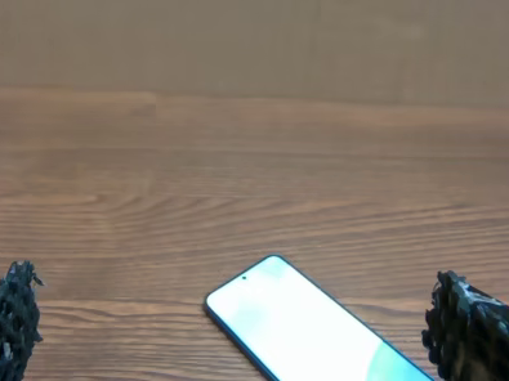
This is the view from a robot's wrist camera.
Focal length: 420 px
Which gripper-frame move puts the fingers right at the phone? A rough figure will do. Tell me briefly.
Head 4 centimetres right, 16 centimetres down and 12 centimetres forward.
